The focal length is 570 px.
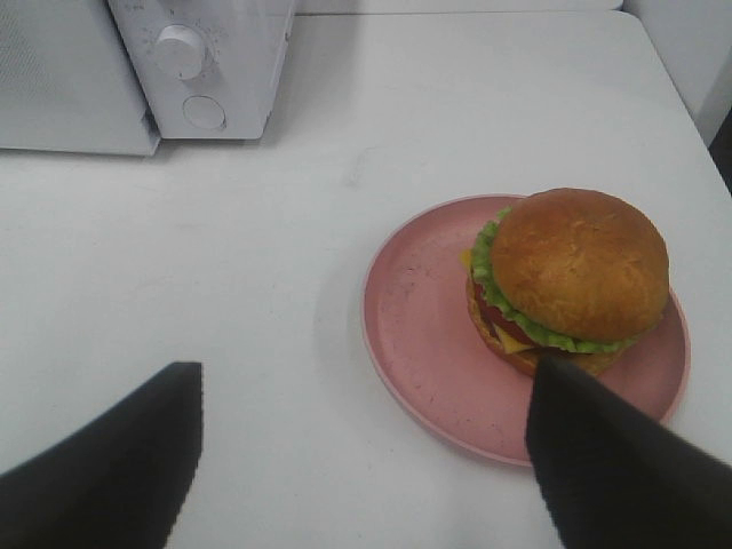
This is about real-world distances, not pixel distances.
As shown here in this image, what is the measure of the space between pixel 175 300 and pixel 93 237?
10.3 centimetres

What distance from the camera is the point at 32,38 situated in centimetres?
44.9

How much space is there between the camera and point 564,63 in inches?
23.76

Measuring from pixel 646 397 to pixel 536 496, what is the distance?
3.61 inches

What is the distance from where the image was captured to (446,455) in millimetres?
347

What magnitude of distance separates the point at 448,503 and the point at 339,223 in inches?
9.02

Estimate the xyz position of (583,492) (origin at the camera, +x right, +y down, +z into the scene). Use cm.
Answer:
(3.7, 4.0, 9.7)

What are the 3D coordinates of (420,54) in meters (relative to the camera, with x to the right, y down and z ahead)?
(0.059, -0.216, 0.624)

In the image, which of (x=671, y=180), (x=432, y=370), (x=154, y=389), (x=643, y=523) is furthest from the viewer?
(x=671, y=180)

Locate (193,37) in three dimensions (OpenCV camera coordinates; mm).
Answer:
(-130, -162, 434)

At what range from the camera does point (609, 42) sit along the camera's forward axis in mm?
626

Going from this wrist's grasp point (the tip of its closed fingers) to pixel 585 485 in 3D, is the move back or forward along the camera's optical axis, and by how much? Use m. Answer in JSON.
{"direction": "back", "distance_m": 0.024}

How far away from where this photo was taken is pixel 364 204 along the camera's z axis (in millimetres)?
482

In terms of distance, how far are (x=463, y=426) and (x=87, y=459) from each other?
298 mm

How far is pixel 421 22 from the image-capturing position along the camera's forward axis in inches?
26.16

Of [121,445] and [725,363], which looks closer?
[121,445]

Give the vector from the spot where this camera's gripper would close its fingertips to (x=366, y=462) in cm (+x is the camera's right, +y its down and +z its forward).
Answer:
(0.0, 9.5, 22.5)

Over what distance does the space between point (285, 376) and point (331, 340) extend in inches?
1.58

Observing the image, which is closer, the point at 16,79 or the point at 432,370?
the point at 432,370

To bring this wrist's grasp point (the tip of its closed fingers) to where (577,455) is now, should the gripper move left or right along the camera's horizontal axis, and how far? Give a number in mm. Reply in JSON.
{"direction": "right", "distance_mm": 36}

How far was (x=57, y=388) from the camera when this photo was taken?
0.386 metres

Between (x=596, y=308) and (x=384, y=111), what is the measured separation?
322mm

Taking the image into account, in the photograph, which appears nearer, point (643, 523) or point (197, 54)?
point (643, 523)

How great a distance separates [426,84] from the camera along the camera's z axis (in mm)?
589

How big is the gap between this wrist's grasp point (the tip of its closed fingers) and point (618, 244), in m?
0.235

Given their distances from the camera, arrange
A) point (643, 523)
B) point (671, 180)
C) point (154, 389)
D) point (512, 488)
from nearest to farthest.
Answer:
1. point (643, 523)
2. point (154, 389)
3. point (512, 488)
4. point (671, 180)

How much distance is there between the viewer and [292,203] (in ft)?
1.596
